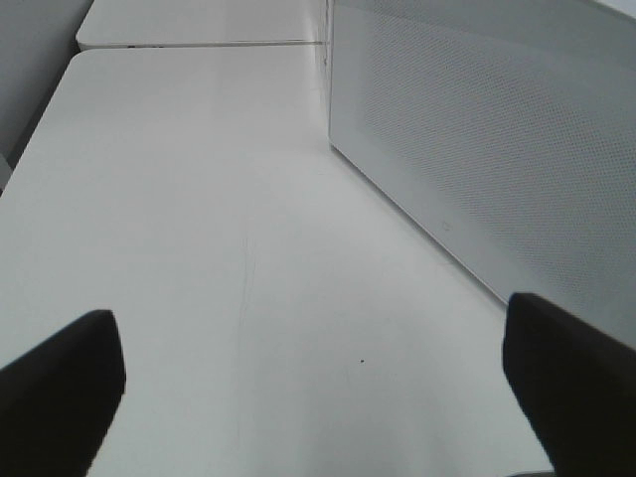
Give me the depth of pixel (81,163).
53.6 cm
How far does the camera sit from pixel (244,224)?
47.7 cm
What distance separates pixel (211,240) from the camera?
46.3 cm
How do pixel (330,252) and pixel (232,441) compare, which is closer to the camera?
pixel (232,441)
